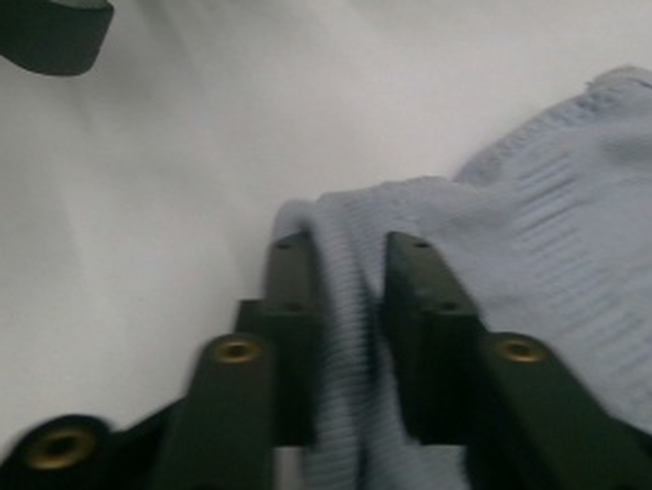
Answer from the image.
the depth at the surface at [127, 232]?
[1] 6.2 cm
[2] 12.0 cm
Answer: 2
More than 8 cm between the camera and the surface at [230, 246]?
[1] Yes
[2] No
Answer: 1
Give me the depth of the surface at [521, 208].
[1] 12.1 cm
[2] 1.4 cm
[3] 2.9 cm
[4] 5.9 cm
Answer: 1
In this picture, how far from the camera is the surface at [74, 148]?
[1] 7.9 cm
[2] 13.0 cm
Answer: 2
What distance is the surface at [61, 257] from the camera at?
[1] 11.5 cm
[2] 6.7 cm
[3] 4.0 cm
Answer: 1
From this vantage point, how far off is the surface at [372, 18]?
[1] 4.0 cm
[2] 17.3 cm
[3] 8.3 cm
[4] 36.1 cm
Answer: 2
